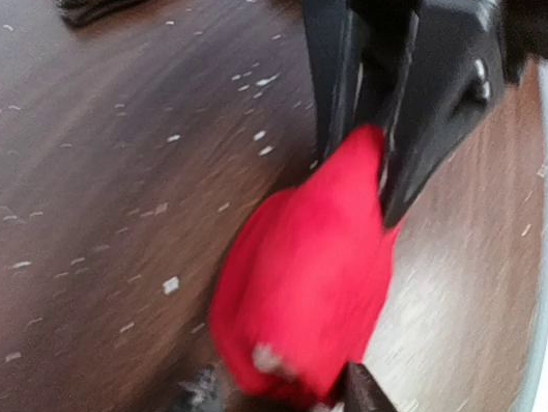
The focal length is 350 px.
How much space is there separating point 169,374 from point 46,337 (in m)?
0.05

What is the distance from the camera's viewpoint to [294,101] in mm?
182

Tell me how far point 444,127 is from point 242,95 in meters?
0.11

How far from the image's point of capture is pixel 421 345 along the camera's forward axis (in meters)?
0.12

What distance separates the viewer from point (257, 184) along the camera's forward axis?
15.3 cm

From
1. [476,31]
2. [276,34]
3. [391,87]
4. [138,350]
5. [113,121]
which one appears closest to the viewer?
[476,31]

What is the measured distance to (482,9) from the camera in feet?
0.22

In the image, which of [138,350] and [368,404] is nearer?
[368,404]

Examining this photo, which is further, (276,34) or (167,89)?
(276,34)

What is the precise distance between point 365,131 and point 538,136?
185mm

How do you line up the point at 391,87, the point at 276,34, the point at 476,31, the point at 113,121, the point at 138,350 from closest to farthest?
the point at 476,31, the point at 138,350, the point at 391,87, the point at 113,121, the point at 276,34

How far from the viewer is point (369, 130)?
0.369 feet

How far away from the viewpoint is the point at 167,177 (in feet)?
0.49

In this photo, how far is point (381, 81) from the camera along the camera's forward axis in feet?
0.45

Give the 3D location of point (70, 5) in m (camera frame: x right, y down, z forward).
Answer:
(-0.153, -0.149, 0.201)

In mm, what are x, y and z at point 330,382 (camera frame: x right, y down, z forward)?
(15, 47, 84)

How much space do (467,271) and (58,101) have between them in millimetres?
232

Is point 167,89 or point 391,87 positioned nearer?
point 391,87

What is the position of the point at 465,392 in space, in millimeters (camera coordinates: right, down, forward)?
(78, 77, 114)

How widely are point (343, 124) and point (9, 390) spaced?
0.530 ft

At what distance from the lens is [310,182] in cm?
10.6

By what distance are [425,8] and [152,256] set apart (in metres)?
0.13

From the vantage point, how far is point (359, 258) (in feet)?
0.29
